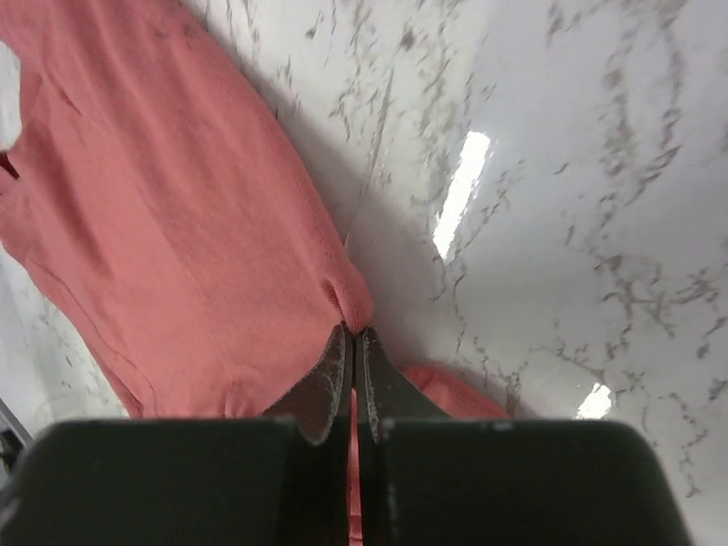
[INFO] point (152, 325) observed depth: 251 mm
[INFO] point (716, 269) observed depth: 105 mm
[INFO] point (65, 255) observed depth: 282 mm
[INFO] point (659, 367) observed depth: 118 mm
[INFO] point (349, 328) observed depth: 143 mm
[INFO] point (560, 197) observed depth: 120 mm
